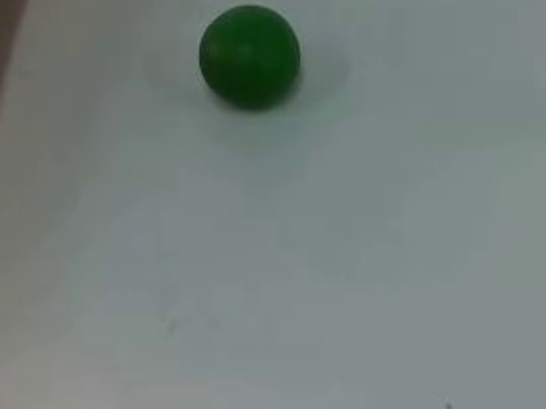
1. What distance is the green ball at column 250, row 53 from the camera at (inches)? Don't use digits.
twenty-one inches
